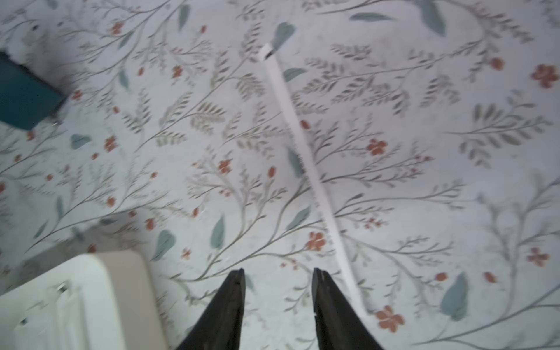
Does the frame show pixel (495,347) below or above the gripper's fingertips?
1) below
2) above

1

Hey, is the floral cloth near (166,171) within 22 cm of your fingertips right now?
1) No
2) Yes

2

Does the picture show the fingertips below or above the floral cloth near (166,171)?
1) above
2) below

2

